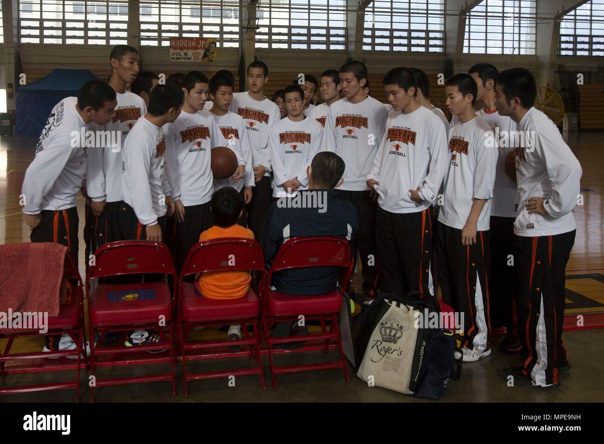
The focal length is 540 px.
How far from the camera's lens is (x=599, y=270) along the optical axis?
5.31m

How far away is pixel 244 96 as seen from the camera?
516cm

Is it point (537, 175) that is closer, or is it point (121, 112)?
point (537, 175)

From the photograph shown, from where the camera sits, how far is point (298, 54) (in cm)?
2197

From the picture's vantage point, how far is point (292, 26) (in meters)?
21.7

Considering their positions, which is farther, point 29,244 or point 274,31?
point 274,31

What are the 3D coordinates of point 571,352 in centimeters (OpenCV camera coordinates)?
(173, 84, 349)

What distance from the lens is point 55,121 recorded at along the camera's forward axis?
3.34 metres

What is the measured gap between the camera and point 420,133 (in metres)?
3.67

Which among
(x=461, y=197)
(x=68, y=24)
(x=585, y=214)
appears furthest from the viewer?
(x=68, y=24)

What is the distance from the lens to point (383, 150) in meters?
3.96

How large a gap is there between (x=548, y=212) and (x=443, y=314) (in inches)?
32.8

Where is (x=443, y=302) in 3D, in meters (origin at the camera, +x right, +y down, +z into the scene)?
(0.96, 0.54, 3.68)

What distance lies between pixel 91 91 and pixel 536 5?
24.0 meters

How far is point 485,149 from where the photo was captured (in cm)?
333

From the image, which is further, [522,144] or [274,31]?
[274,31]

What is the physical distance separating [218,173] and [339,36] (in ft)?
63.9

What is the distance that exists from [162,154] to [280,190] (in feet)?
4.44

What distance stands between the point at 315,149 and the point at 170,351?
2350 mm

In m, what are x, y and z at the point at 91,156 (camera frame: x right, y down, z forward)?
(-1.43, -0.45, 3.71)

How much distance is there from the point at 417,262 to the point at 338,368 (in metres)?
0.96

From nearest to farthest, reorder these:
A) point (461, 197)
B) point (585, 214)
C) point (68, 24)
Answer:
point (461, 197) → point (585, 214) → point (68, 24)

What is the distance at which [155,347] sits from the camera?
2.97m
